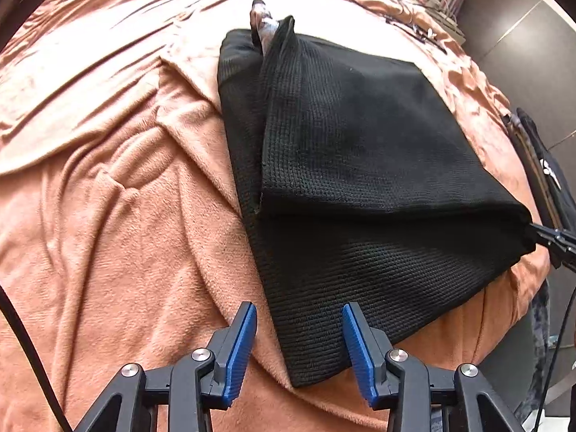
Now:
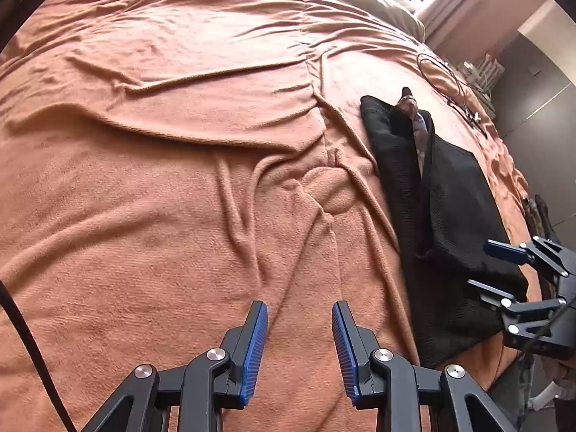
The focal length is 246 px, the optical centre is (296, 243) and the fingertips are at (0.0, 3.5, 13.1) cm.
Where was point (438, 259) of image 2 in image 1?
[290, 207]
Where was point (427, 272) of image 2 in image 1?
[293, 230]
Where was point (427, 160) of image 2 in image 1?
[268, 68]
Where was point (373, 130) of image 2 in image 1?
[220, 64]
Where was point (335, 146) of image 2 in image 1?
[159, 103]
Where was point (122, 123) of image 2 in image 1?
out of view
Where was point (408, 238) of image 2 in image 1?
[247, 187]
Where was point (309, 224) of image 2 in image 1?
[101, 210]
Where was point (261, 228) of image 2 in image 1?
[67, 229]
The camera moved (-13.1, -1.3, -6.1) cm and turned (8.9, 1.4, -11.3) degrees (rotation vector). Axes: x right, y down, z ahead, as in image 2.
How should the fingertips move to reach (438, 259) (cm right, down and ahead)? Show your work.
Same point in image 1: (290, 207)
Lens distortion: too large to triangulate
Depth: about 19.2 cm
Right of the camera: about 12.5 cm
Down from the camera: about 1.4 cm
From the fingertips = (right, down, depth) - fingertips = (12.5, 1.4, 19.2) - (0.0, 3.5, 13.1) = (12.5, -2.1, 6.1) cm
Between the fingers? no
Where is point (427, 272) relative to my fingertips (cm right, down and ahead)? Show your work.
Same point in image 1: (293, 230)
Lens distortion: too large to triangulate
Depth: about 19.9 cm
Right of the camera: about 11.9 cm
Down from the camera: about 2.6 cm
From the fingertips = (right, down, depth) - fingertips = (11.9, 2.6, 19.9) - (0.0, 3.5, 13.1) = (11.9, -0.9, 6.8) cm
Between the fingers? no
